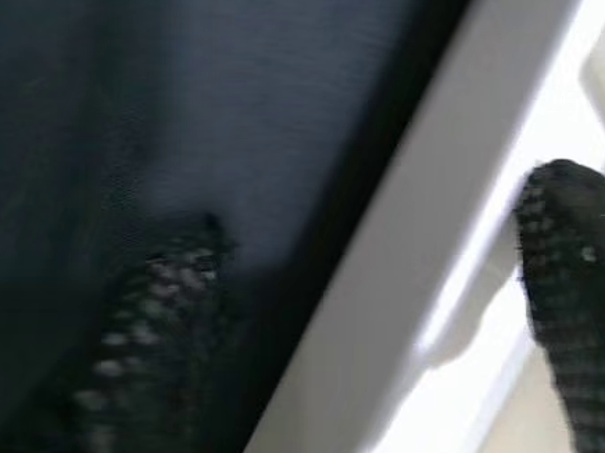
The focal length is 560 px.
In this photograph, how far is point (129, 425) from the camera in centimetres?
6.9

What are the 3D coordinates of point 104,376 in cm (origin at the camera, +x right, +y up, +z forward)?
(-2.4, -1.8, 7.0)

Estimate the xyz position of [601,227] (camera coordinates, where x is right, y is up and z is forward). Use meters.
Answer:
(0.042, 0.000, 0.077)

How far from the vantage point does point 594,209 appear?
0.259 feet

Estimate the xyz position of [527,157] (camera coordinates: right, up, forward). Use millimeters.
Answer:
(37, 11, 90)

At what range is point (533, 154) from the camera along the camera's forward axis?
91 millimetres

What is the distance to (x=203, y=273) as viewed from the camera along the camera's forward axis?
0.272 ft

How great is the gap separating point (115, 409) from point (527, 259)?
6.1 cm

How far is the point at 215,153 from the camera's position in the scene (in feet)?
0.359

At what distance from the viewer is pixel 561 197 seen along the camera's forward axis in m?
0.078

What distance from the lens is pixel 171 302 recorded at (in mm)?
73

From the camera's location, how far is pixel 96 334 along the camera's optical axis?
6.7 centimetres

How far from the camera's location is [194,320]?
0.262ft

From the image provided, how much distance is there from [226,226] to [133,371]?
4.3cm

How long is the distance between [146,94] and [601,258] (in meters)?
0.074

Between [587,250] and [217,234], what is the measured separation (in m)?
0.060
